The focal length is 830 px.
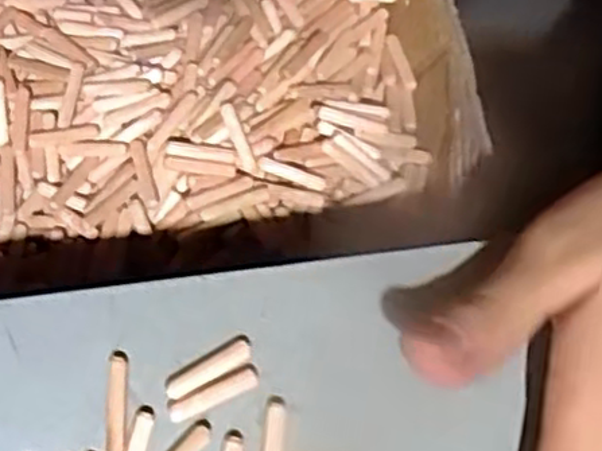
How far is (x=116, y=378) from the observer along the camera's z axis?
0.856ft

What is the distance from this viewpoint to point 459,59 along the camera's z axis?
0.371 m

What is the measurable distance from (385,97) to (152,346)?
7.07 inches

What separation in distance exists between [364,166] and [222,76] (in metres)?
0.070

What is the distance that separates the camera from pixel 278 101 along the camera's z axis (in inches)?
14.06

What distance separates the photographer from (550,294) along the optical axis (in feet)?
0.877

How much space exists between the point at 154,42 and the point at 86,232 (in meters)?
0.090

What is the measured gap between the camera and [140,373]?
265mm

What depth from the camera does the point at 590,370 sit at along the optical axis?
0.271 m

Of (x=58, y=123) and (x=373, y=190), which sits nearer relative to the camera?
(x=58, y=123)

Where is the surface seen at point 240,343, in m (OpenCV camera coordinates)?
(-0.020, 0.037, 0.272)

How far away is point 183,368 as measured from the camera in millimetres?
268

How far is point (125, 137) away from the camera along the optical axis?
0.336m

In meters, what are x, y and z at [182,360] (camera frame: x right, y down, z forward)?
(-0.039, 0.043, 0.270)

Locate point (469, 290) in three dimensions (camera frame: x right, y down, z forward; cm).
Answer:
(4.9, 1.8, 27.2)

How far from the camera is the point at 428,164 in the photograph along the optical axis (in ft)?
1.251

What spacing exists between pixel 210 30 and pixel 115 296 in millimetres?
143

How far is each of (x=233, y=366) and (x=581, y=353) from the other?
10.1 centimetres

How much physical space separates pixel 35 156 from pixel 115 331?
0.100m
